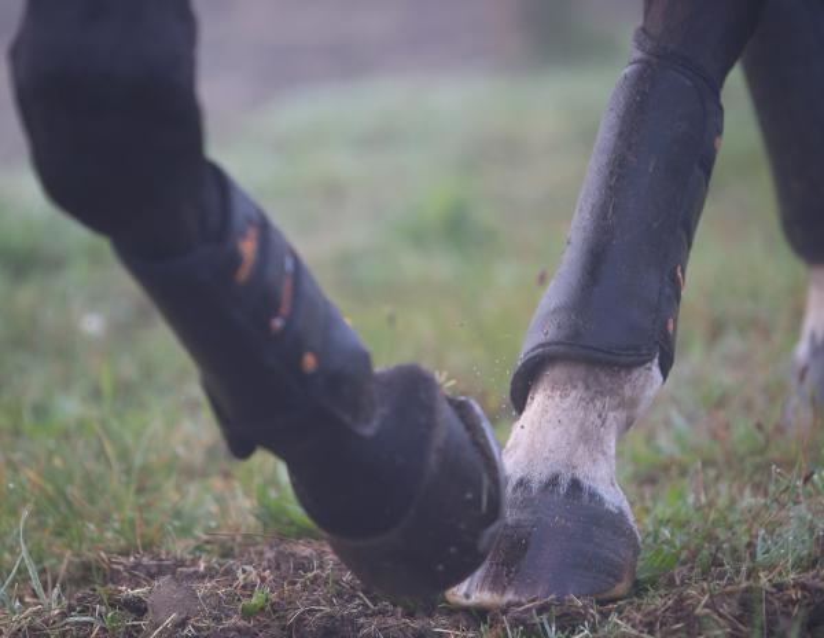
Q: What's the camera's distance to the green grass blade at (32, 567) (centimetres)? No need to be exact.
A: It's 111 centimetres away.
